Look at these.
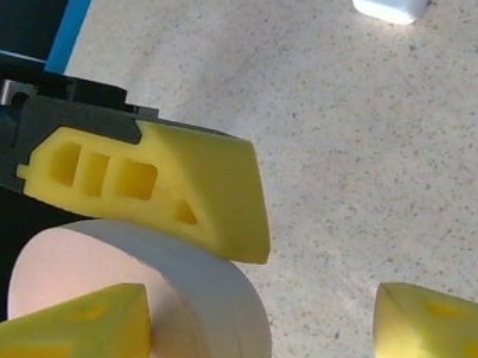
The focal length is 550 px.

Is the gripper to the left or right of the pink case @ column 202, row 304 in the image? Right.
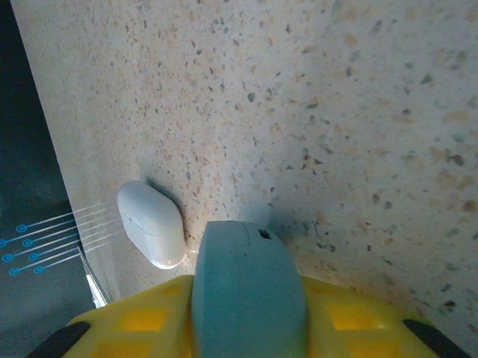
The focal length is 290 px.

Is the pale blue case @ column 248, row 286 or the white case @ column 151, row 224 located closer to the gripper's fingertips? The pale blue case.
